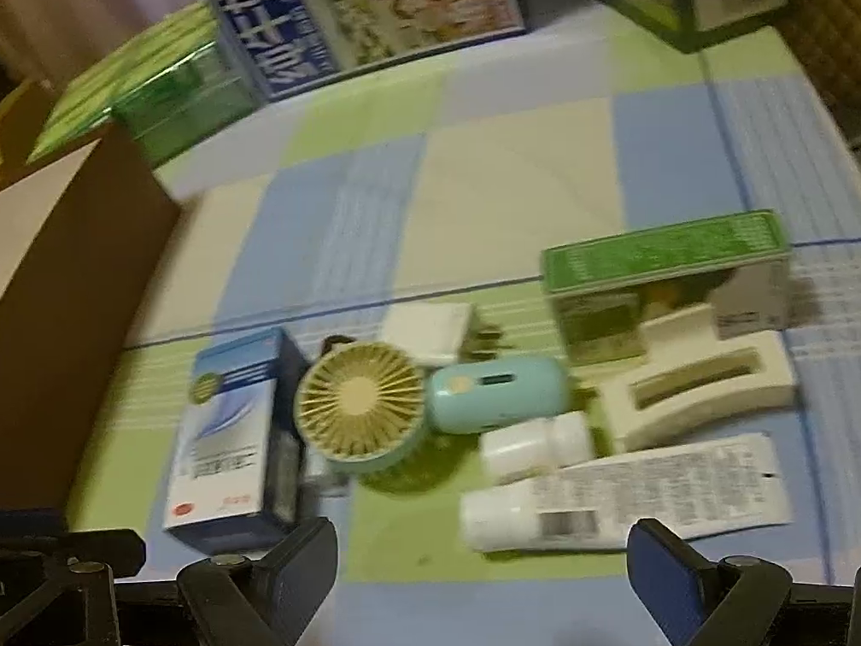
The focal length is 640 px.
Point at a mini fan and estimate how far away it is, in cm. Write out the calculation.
Pixel: (363, 400)
Endpoints: (294, 410), (426, 404)
Size in pixels = sqrt((426 - 294)**2 + (410 - 404)**2) = 132 px
Actual size ~ 6.5 cm
Distance = focal length * actual size / size in pixels = 640 * 6.5 / 132 = 31.5 cm
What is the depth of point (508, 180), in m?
0.43
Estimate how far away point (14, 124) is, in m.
0.96
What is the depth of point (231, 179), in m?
0.55
